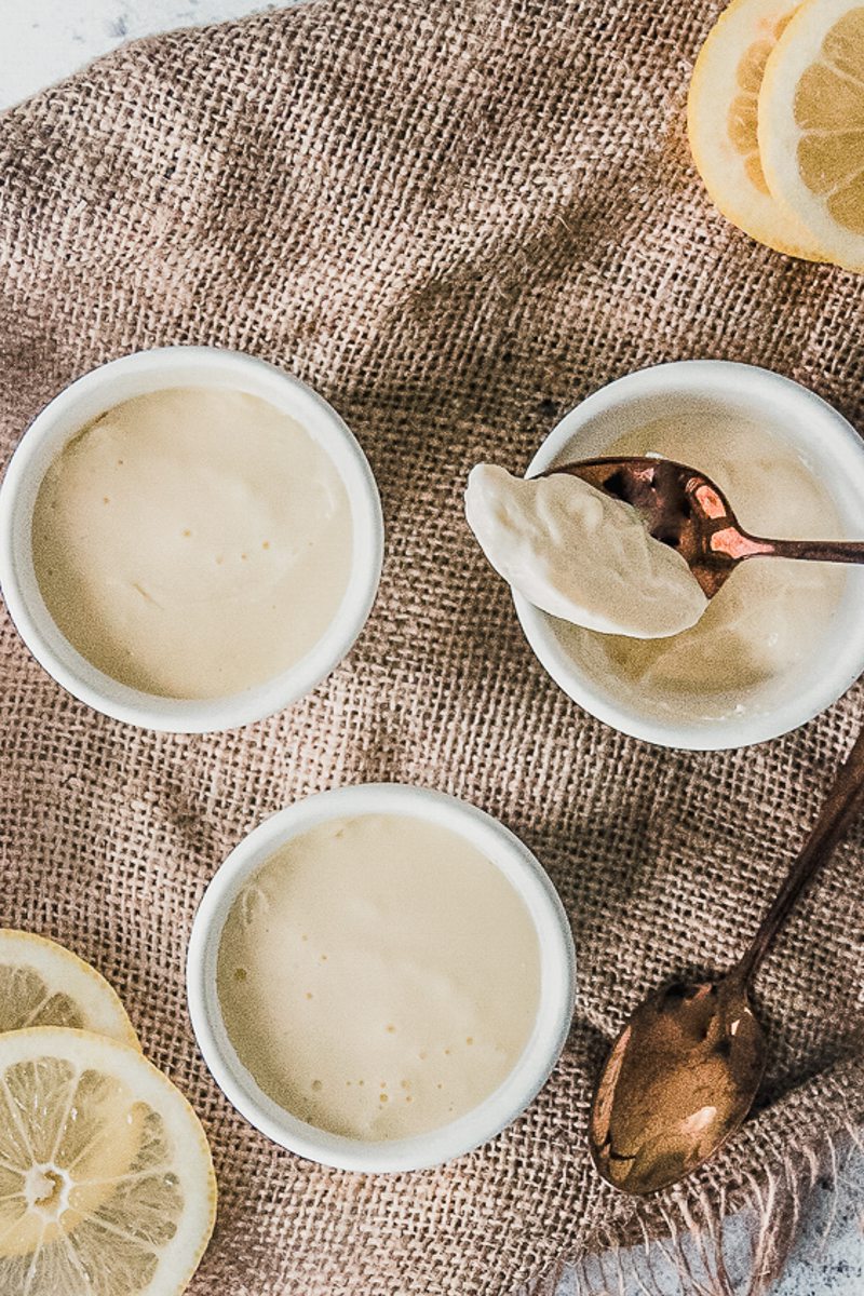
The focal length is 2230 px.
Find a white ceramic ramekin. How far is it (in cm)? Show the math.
Location: (548, 977)
Endpoints: (206, 1058), (556, 900)
Span in the image = sqrt((556 - 206)^2 + (1058 - 900)^2) = 384 px
Real span ≈ 7.6 cm
Distance from the camera = focal length * real span / span in the image = 2230 * 7.6 / 384 = 44.1 cm
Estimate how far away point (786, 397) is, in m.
0.439
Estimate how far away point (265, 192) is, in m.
0.468
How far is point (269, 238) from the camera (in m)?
0.469
